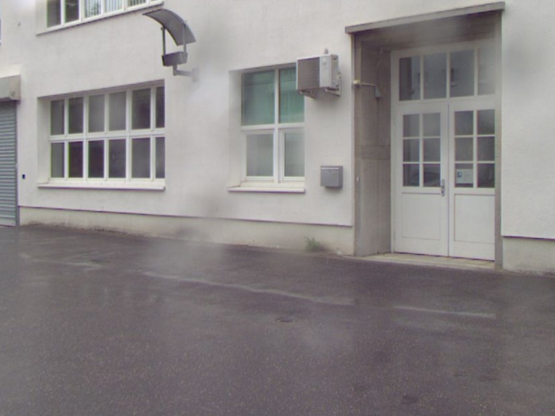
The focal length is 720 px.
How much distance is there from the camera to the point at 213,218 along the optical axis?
44.8ft

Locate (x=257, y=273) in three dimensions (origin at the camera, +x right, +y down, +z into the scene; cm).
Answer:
(-29, 86, 1000)

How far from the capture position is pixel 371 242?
11.8 metres

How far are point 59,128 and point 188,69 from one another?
251 inches

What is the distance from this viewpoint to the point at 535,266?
996 cm

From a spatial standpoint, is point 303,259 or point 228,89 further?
point 228,89

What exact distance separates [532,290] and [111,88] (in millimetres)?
10129

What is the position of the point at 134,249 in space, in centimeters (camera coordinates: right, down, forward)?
(-250, 70, 1241)

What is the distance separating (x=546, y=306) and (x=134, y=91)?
381 inches

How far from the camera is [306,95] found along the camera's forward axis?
12.1 metres

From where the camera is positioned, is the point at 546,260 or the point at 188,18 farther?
the point at 188,18

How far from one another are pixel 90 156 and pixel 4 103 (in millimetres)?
2696

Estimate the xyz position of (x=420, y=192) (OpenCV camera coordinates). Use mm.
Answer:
(2263, -250, 11830)

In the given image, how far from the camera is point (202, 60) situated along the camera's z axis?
44.6 feet

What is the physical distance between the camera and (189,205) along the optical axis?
14012mm

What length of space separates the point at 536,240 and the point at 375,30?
3856mm

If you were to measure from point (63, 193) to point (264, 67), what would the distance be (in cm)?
643

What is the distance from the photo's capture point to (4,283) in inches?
358

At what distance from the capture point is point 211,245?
1292 cm

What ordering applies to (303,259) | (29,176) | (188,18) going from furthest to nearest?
1. (29,176)
2. (188,18)
3. (303,259)

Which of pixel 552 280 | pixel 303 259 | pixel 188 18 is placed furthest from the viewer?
pixel 188 18

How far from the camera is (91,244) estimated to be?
13054mm

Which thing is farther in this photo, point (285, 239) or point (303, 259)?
point (285, 239)
